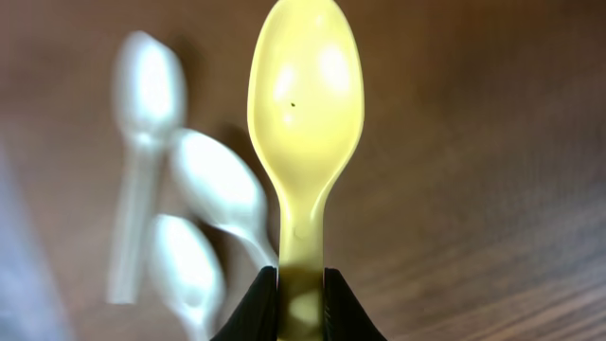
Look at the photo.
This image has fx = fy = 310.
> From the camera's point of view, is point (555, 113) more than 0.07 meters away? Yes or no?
yes
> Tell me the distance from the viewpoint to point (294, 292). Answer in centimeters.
Measured from the camera, point (294, 292) is 8.1 centimeters away.
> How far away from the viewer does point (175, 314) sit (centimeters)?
The z-distance from the camera to point (175, 314) is 17.9 centimeters.
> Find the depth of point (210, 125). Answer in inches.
The distance between the lens and point (210, 125) is 6.8 inches.
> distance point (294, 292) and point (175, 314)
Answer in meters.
Point (175, 314) lies at a distance from point (294, 292) of about 0.133 meters.
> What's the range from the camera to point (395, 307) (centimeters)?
The depth of point (395, 307) is 15.0 centimeters.
